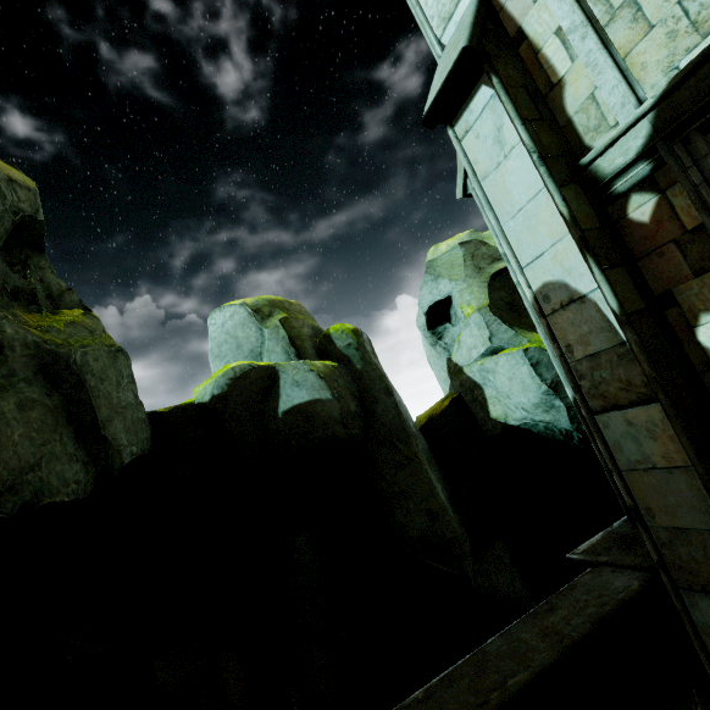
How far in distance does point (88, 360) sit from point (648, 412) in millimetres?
5864

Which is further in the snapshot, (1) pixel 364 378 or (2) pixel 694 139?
(1) pixel 364 378

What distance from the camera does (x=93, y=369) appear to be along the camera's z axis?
4.66 meters

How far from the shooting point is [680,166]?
3139mm

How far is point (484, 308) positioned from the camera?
7790mm

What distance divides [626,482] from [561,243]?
7.76ft

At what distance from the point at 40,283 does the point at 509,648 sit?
23.1ft

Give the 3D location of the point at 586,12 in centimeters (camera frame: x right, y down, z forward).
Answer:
(211, -311, 359)

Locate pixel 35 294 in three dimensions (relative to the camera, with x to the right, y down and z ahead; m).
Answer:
(-4.13, -0.78, 5.08)

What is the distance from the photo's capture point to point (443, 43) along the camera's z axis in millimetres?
5075

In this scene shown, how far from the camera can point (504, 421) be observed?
23.4ft

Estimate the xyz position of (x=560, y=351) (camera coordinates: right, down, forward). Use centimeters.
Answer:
(211, -3, 400)

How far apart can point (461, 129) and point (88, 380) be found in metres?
5.19

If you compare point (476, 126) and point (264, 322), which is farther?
point (264, 322)

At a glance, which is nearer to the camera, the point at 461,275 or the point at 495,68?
the point at 495,68

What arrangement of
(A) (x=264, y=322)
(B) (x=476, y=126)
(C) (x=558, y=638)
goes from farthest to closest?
(A) (x=264, y=322), (B) (x=476, y=126), (C) (x=558, y=638)

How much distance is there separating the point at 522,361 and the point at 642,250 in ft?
11.2

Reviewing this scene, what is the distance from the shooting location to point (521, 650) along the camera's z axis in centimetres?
361

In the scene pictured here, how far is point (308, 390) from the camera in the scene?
248 inches

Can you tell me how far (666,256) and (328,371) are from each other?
4570mm

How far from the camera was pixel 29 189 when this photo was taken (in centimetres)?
475

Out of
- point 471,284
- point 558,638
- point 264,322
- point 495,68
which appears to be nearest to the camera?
point 558,638

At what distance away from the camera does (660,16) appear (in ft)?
10.3
